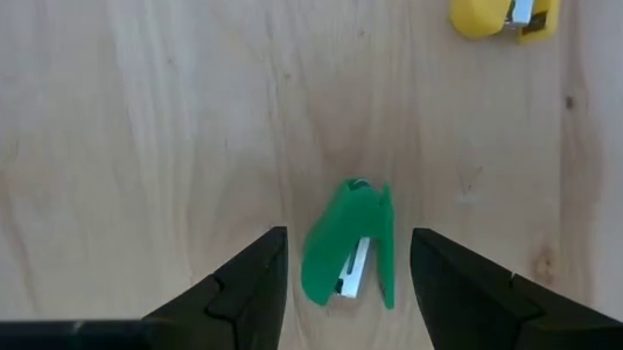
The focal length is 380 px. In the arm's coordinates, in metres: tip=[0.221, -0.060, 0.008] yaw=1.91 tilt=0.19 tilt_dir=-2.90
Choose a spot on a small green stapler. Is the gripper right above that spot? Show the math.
Small green stapler: pixel (347, 259)
Spot straight below the gripper: (344, 232)
Gap right in the image ≈ 0.001 m
Gap up in the image ≈ -0.009 m
Image right, in the arm's axes = (cos(yaw), sin(yaw)) = (cos(1.91), sin(1.91)) = (-0.333, 0.943)
Image up, in the arm's axes = (-sin(yaw), cos(yaw)) = (-0.943, -0.333)
Move = gap right × image right + gap up × image up = 0.001 × (-0.333, 0.943) + (-0.009) × (-0.943, -0.333) = (0.008, 0.004) m
Goal = tip + move = (0.221, -0.060) + (0.008, 0.004) = (0.229, -0.056) m
Length of the move = √(0.008² + 0.004²) = 0.009 m
Lined up (within 0.02 m)? 0.009 < 0.02, so yes
